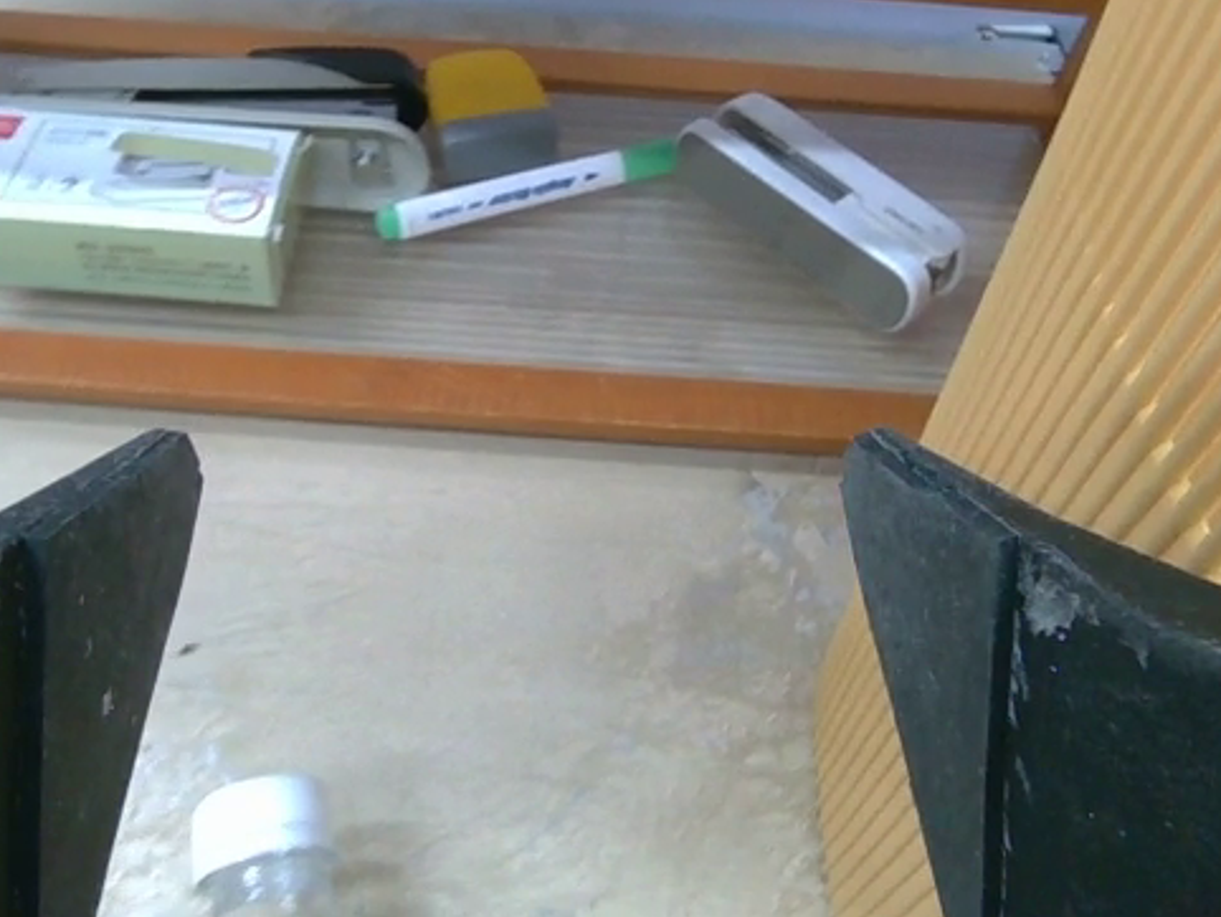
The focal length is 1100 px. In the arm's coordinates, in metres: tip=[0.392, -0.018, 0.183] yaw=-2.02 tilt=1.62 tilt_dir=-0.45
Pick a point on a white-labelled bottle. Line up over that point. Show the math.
White-labelled bottle: at (259, 827)
Going straight down, the gripper lands at: (504, 845)
Offset right in the picture ≈ -0.053 m
Offset up in the picture ≈ -0.011 m
Picture right, in the arm's axes = (cos(yaw), sin(yaw)) = (cos(-2.02), sin(-2.02)) = (-0.434, -0.901)
Picture up, in the arm's axes = (-sin(yaw), cos(yaw)) = (0.901, -0.434)
Move = offset right × picture right + offset up × picture up = -0.053 × (-0.434, -0.901) + (-0.011) × (0.901, -0.434) = (0.013, 0.053) m
New position = tip + move = (0.392, -0.018) + (0.013, 0.053) = (0.405, 0.035) m
Length of the move = √(0.013² + 0.053²) = 0.055 m
Lined up already (within 0.02 m)? 0.055 ≥ 0.02, so no
